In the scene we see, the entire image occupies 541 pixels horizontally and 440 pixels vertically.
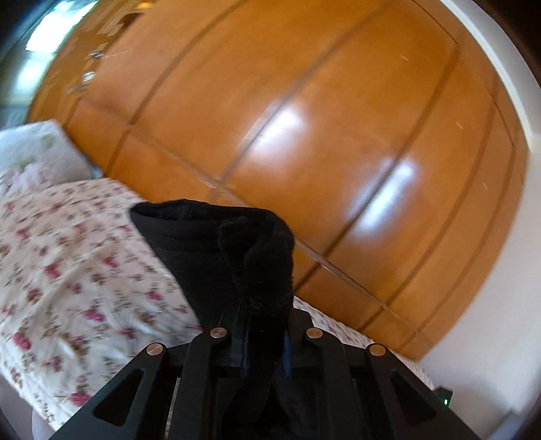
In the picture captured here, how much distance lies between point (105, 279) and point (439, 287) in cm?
119.3

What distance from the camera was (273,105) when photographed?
1.637 ft

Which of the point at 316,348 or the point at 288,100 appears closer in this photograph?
the point at 316,348

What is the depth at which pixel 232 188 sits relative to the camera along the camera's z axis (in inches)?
22.53

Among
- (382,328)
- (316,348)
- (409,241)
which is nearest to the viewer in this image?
(316,348)

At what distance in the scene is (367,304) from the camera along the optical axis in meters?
0.714

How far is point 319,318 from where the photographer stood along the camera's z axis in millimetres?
610

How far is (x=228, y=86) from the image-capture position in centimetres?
47.5

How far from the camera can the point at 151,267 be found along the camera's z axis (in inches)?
13.66

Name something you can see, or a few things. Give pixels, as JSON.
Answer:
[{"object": "pants", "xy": [236, 257]}, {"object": "pillow", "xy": [33, 149]}, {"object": "white wall", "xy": [490, 338]}]

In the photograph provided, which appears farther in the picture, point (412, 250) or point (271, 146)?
point (412, 250)

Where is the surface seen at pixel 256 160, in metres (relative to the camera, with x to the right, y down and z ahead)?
(-0.026, -0.206, 0.550)

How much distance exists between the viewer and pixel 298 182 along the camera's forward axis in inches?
22.50

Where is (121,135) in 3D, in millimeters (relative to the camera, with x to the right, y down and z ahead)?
(-466, -321, 497)

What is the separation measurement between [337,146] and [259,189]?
10.36 inches

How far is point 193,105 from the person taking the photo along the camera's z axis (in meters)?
0.490

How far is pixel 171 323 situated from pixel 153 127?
1.800ft

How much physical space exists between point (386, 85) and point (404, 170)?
0.993 feet
